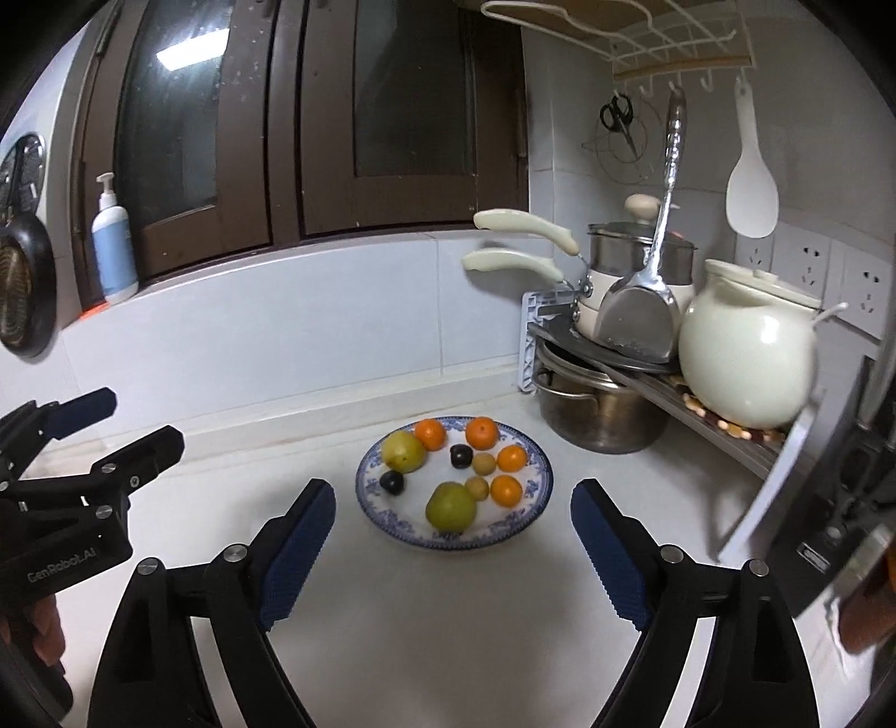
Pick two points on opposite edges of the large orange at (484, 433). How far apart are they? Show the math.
Actual span ≈ 4.1 cm
Opposite edges: (465, 433), (499, 433)
Span in the image = 499 − 465 = 34 px
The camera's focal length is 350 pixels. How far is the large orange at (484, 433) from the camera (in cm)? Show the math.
Distance = focal length × actual span ÷ span in the image = 350 × 4.1 ÷ 34 = 42.2 cm
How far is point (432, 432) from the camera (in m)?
0.404
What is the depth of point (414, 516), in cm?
32.0
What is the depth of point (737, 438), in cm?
21.5
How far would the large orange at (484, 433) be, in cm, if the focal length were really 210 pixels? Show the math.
Distance = focal length × actual span ÷ span in the image = 210 × 4.1 ÷ 34 = 25.3 cm
